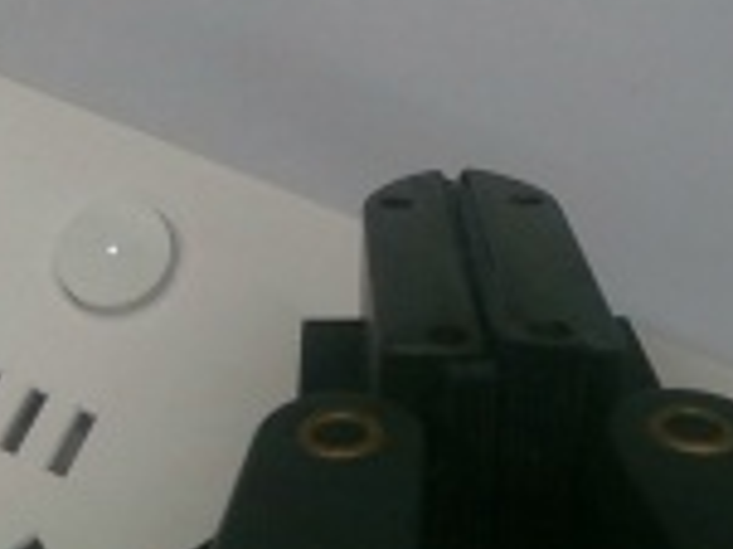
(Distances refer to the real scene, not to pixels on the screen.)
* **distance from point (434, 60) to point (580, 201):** 3.4 cm
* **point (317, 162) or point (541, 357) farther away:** Point (317, 162)
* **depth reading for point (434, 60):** 17.5 cm
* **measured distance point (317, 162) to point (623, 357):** 9.7 cm
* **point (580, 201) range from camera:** 16.8 cm
